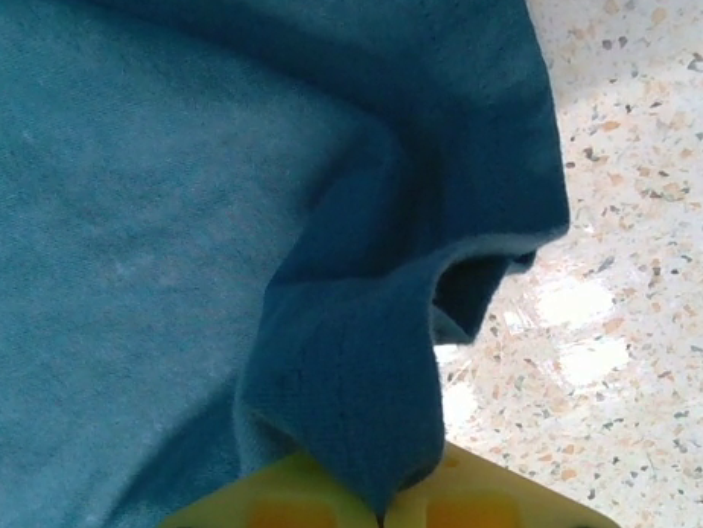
**Looking at this photo, what's the depth of the spot at (93, 292)?
(A) 15.6 centimetres (B) 66.7 centimetres (C) 7.5 centimetres (D) 32.2 centimetres**
A

**Between the spot at (93, 292) and the spot at (594, 279), how far is it?
(A) 12.6 centimetres (B) 2.7 centimetres (C) 5.9 centimetres**
A

**Along the viewing direction, how far away is the spot at (594, 279)?
(A) 14.1 centimetres (B) 30.5 centimetres (C) 65.9 centimetres (D) 142.5 centimetres**
A

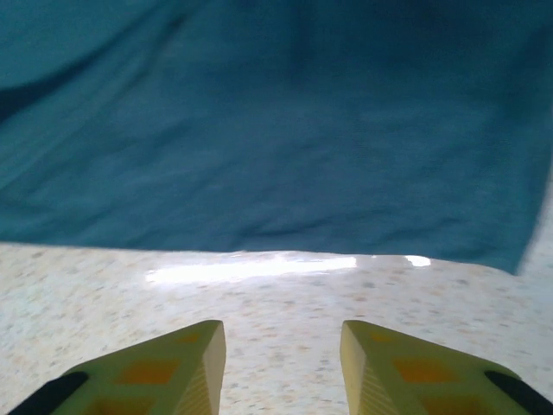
**Looking at this photo, what's the depth of the spot at (121, 143)?
(A) 27.3 centimetres (B) 17.7 centimetres**
B

**Between the spot at (66, 18) and the spot at (460, 116), how far is it?
(A) 8.7 centimetres (B) 18.9 centimetres**
B

**Along the viewing direction, how far away is the spot at (460, 116)?
(A) 15.3 centimetres (B) 9.4 centimetres**
A

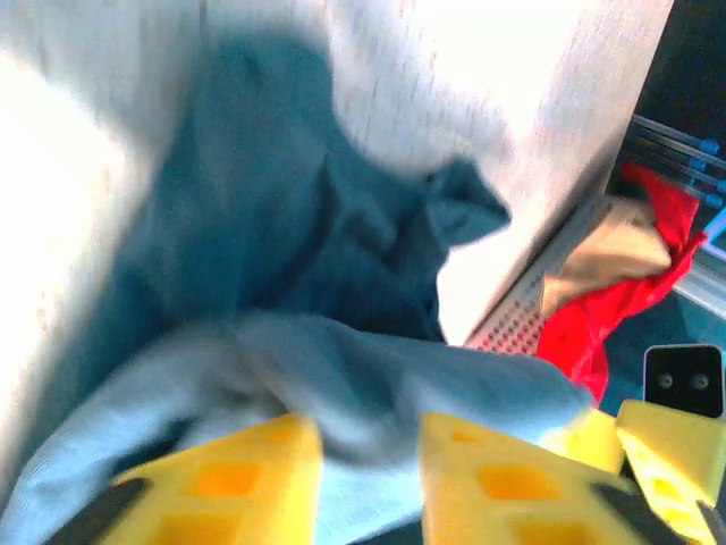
**Looking at this photo, what's the depth of the spot at (651, 195)?
(A) 26.7 centimetres (B) 49.1 centimetres**
B

**Between the spot at (651, 195) and the spot at (531, 486), how far is it?
(A) 53.2 centimetres (B) 11.5 centimetres (C) 31.9 centimetres (D) 19.2 centimetres**
A

**Along the viewing direction, how far away is the spot at (169, 91)?
(A) 3.1 centimetres (B) 7.0 centimetres (C) 4.6 centimetres (D) 10.5 centimetres**
D

